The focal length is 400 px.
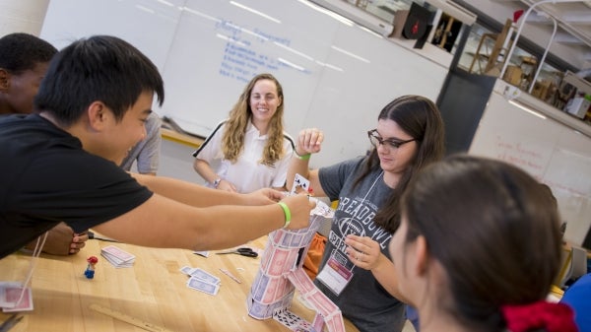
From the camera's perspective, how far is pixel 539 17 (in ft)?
16.3

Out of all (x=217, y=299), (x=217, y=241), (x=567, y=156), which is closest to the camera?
(x=217, y=241)

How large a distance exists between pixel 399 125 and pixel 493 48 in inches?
153

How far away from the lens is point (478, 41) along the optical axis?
505 cm

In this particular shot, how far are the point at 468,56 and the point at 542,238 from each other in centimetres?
502

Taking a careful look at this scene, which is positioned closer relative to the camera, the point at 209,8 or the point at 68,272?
the point at 68,272

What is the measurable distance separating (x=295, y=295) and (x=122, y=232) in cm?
83

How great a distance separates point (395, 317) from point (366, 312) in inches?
5.5

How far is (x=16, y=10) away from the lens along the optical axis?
2.19 m

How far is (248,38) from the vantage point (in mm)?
3691

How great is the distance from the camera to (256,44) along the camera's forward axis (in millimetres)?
3740

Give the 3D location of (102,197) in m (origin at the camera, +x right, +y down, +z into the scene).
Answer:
(-0.42, 0.07, 0.86)

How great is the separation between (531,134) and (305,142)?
4690 mm

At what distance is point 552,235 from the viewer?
63 cm

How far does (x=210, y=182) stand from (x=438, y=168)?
2.06 metres

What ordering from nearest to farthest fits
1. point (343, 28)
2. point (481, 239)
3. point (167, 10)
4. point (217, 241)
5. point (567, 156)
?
point (481, 239) → point (217, 241) → point (167, 10) → point (343, 28) → point (567, 156)

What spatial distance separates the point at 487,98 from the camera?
4.72 m

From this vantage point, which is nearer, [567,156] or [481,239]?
[481,239]

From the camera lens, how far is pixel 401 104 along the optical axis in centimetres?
154

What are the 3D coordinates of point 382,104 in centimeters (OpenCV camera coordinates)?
(98, -69, 445)

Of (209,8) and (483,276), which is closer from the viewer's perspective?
(483,276)

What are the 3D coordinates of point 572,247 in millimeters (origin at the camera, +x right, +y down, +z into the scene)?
(3539, 1044, 5059)

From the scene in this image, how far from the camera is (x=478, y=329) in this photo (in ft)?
2.19
